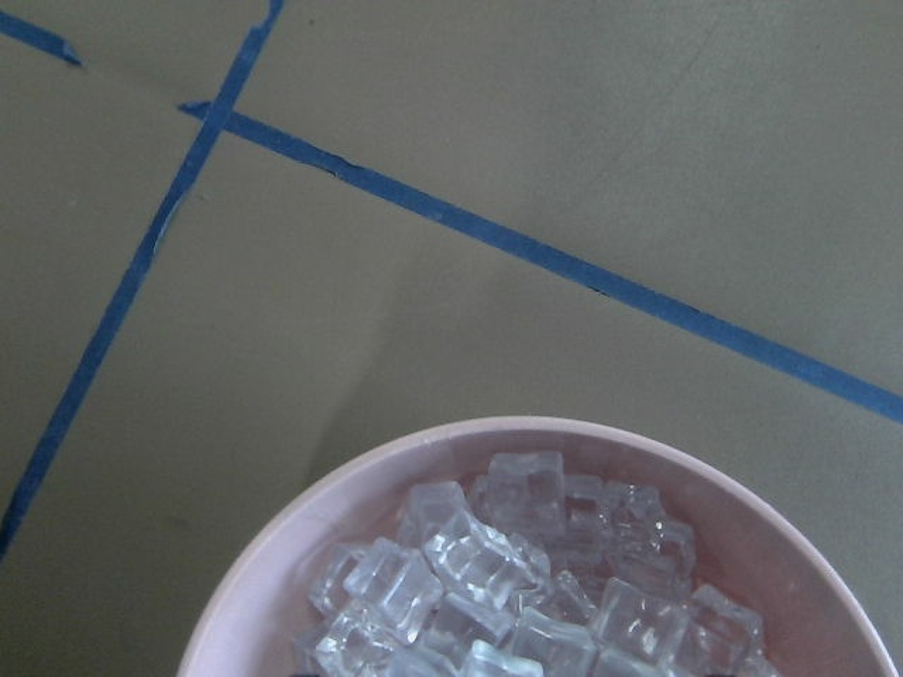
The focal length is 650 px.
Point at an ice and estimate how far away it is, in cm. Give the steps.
Location: (392, 578)
Edges: (364, 554), (428, 612)
Apparent size = sqrt((428 - 364)**2 + (612 - 554)**2) = 86 px
Physical size ~ 2.8 cm
Distance from the camera = focal length * physical size / apparent size = 650 * 2.8 / 86 = 21.2 cm
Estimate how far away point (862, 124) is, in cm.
27.9
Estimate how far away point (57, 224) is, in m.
0.304
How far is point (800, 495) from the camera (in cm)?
26.6
